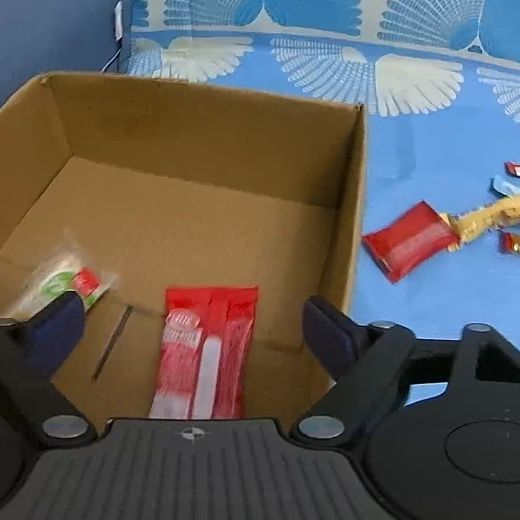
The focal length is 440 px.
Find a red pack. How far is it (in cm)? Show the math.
Pixel: (209, 321)
Endpoints: (161, 347), (245, 357)
Size in the image = √((245 - 161)² + (357 - 347)²) = 85 px
Physical size ≈ 5.3 cm
Distance from the camera = focal length × physical size / size in the image = 440 × 5.3 / 85 = 27.4 cm
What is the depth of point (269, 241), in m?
0.328
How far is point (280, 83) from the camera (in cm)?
52.7
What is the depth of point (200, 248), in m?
0.333
